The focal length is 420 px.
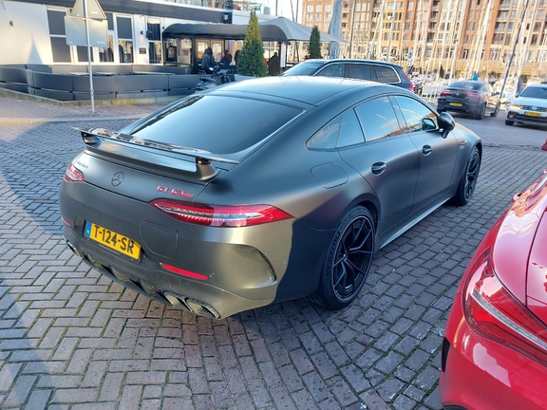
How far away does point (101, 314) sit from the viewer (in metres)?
3.04

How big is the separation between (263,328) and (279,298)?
1.54 feet

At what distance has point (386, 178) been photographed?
342cm

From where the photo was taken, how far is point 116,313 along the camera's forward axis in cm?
307

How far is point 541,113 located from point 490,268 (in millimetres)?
16486

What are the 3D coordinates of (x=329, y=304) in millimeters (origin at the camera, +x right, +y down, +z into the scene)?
(405, 723, 3075)

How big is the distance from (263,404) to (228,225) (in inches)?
40.3

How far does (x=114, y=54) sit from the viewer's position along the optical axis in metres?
21.8

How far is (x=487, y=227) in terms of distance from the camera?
16.5ft

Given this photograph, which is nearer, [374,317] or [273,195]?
[273,195]

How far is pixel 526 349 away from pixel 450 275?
244cm

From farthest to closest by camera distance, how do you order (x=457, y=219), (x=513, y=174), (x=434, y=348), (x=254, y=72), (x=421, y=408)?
(x=254, y=72) > (x=513, y=174) > (x=457, y=219) > (x=434, y=348) > (x=421, y=408)

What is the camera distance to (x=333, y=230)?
2.85 meters

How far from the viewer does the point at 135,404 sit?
2.28 m

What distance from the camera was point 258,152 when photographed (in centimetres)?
265

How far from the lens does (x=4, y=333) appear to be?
2793mm

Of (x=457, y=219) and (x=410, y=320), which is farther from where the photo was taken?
(x=457, y=219)

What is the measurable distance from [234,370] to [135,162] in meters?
1.41

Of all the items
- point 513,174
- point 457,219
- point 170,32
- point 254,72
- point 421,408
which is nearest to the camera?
point 421,408

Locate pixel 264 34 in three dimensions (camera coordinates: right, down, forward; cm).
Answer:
(-42, -802, 1984)

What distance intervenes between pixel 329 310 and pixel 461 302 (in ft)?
4.77

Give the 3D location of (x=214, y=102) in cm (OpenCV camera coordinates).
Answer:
(-49, -85, 346)

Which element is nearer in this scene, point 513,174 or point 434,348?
point 434,348
